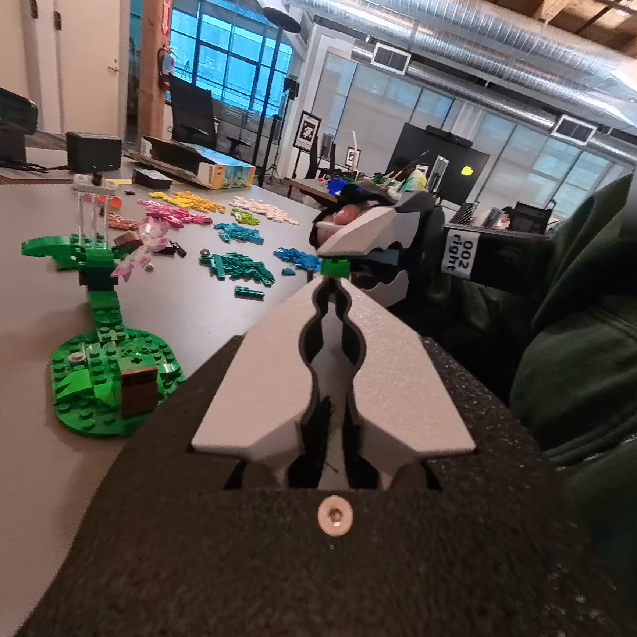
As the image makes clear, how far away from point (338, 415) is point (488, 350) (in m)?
0.236

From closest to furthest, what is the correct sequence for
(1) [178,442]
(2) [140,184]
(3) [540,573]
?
(3) [540,573], (1) [178,442], (2) [140,184]

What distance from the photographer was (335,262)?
0.514ft

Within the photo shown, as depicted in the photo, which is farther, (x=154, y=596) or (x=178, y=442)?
(x=178, y=442)

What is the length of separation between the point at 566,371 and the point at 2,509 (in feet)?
1.087

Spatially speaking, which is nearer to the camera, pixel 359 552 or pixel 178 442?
pixel 359 552

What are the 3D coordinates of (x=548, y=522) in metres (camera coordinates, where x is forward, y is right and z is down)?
(0.052, 0.041, 0.036)

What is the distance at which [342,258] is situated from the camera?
0.520ft

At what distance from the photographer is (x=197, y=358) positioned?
9.00 inches

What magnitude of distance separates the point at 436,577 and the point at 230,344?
0.073 meters

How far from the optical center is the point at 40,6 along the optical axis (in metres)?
3.038

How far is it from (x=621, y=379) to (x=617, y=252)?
4.15 inches

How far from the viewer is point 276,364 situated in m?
0.086

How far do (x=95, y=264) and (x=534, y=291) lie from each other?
12.72 inches

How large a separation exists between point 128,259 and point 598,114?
6426 mm

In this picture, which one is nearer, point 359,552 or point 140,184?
point 359,552

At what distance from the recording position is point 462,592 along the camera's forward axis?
0.042m

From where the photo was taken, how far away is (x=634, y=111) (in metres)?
3.823

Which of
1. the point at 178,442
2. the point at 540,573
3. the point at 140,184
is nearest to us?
the point at 540,573

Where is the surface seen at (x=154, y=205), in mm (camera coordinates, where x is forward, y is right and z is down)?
(479, -260, -181)

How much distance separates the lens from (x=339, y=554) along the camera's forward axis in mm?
46

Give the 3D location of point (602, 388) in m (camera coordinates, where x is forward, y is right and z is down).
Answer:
(0.188, 0.188, 0.046)

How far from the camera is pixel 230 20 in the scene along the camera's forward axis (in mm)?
4817
